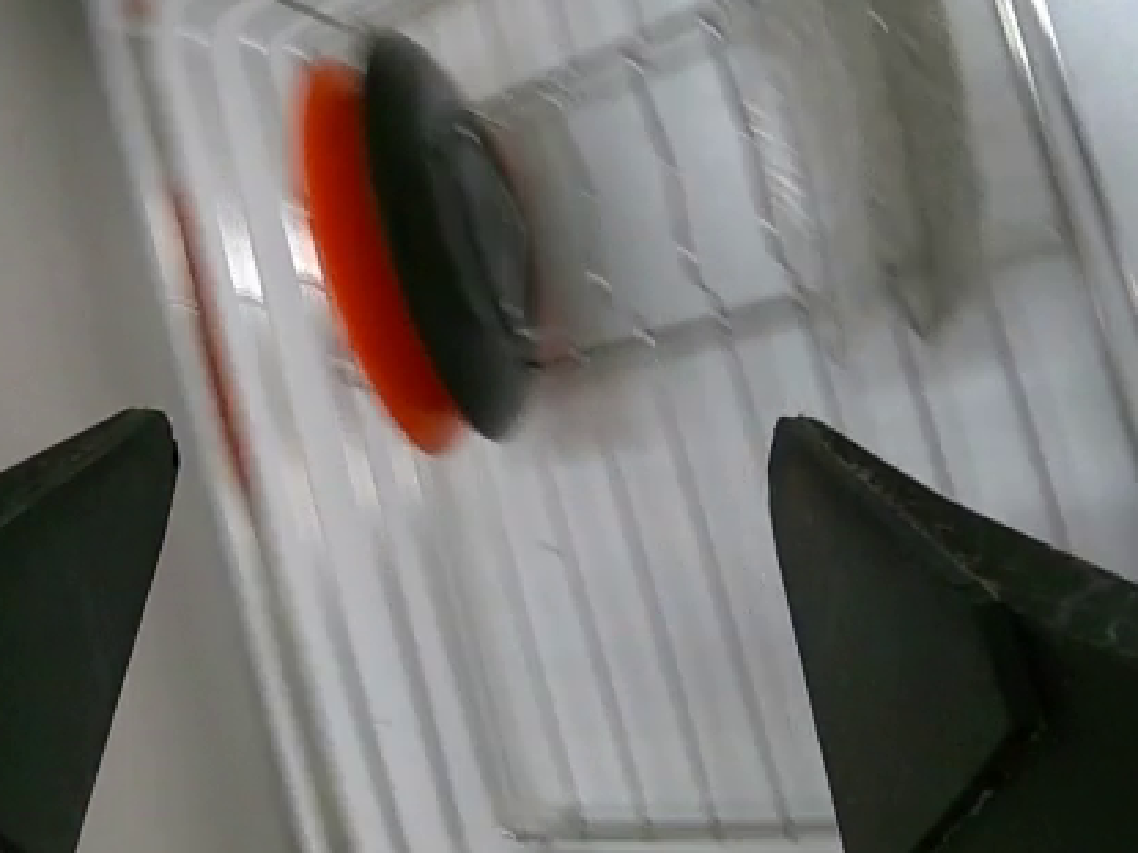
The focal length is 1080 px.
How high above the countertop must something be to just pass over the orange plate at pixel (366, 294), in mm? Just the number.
138
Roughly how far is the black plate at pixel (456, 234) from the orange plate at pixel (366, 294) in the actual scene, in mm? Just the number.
37
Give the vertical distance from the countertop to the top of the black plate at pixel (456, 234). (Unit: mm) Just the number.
128
